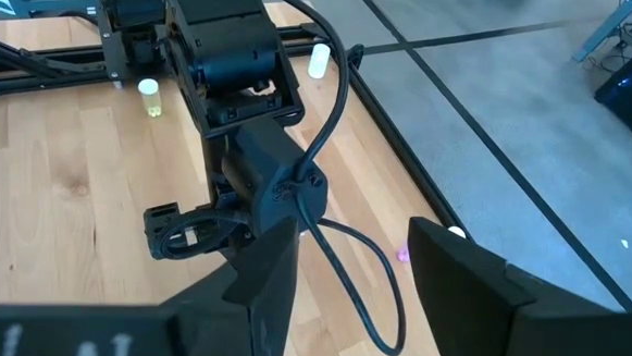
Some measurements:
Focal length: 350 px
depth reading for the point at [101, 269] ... 42.9 cm
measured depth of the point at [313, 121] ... 63.8 cm
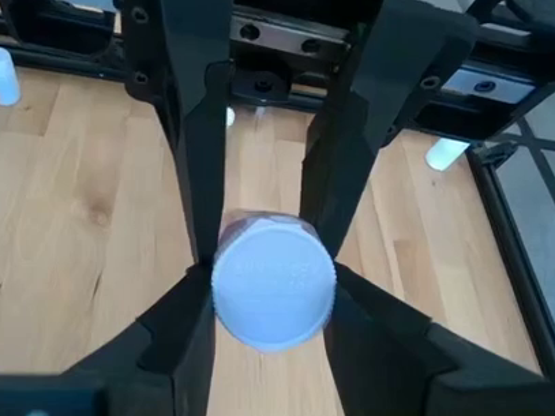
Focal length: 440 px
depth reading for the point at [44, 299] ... 39.1 cm
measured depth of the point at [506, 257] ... 58.7 cm
